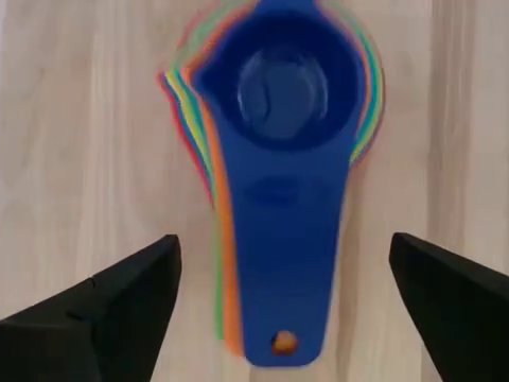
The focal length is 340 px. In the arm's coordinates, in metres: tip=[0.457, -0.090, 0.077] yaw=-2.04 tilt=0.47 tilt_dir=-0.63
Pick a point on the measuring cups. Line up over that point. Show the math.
Measuring cups: pixel (281, 117)
Where the gripper would land: (285, 253)
Error right in the picture ≈ 0.000 m
Error up in the picture ≈ 0.051 m
Picture right, in the arm's axes = (cos(yaw), sin(yaw)) = (cos(-2.04), sin(-2.04)) = (-0.452, -0.892)
Picture up, in the arm's axes = (-sin(yaw), cos(yaw)) = (0.892, -0.452)
Move = error right × picture right + error up × picture up = 0.000 × (-0.452, -0.892) + 0.051 × (0.892, -0.452) = (0.045, -0.023) m
New position = tip + move = (0.457, -0.090) + (0.045, -0.023) = (0.502, -0.113) m
Length of the move = √(0.045² + (-0.023)²) = 0.051 m
Lined up before the move (within 0.02 m)? 0.051 ≥ 0.02, so no
